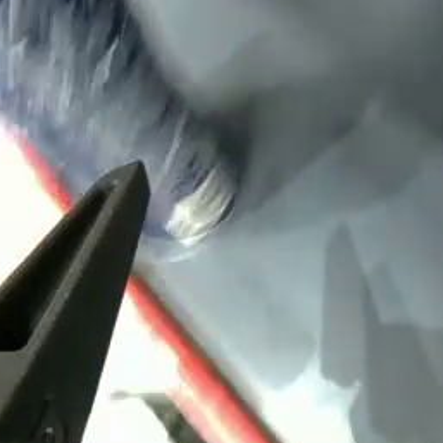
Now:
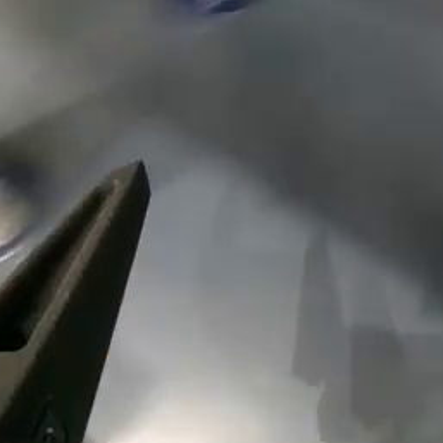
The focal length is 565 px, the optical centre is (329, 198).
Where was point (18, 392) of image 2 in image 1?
on the gripper
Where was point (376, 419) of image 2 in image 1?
out of view
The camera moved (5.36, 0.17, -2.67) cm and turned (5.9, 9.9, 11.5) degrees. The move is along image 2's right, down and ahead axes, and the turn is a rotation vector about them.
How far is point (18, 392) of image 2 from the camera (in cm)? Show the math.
Same point in image 1: it moves with the camera, so can't triangulate
Depth ≈ 6.9 cm
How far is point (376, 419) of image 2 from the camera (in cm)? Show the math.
Same point in image 1: out of view, so can't triangulate
Depth ≈ 25.5 cm
